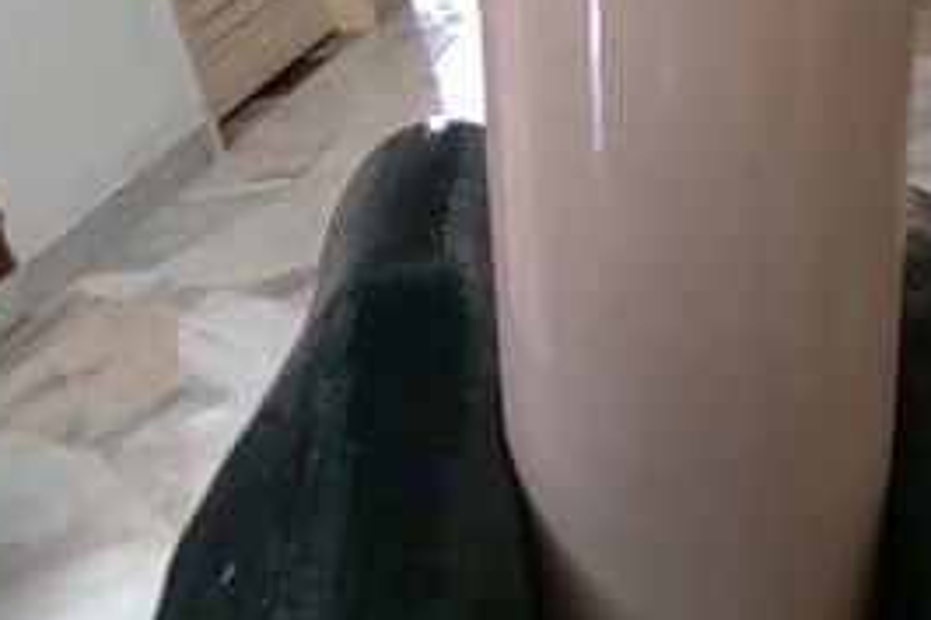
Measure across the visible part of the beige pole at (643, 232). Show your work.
Real span ≈ 1.7 cm
Endpoints: (495, 232), (901, 232)
Span in pixels = 901 − 495 = 406 px
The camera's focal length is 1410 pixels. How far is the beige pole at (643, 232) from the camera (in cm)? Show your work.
Depth = focal length × real span ÷ span in pixels = 1410 × 1.7 ÷ 406 = 5.9 cm
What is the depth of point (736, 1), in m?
0.056
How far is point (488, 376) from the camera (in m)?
0.064
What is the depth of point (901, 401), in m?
0.065
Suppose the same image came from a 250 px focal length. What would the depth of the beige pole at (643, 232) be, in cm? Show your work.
Depth = focal length × real span ÷ span in pixels = 250 × 1.7 ÷ 406 = 1.0 cm
